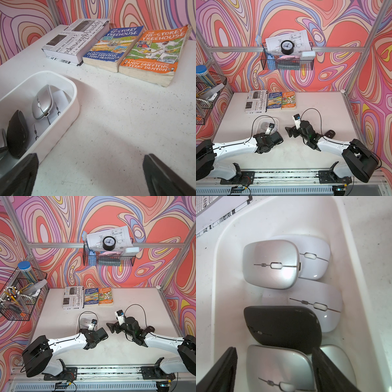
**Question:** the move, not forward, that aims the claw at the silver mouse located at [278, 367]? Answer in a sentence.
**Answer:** Move the gripper 0.0 cm to the right and 2.8 cm down.

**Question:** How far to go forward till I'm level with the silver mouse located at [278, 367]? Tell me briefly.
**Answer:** Estimated 0.6 cm.

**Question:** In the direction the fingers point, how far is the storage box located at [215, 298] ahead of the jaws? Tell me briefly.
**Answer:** About 5.9 cm, forward only.

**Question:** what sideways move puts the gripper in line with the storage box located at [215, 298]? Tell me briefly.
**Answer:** Best guess: 7.9 cm to the left.

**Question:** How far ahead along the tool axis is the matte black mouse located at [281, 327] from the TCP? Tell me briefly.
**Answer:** 3.2 cm forward.

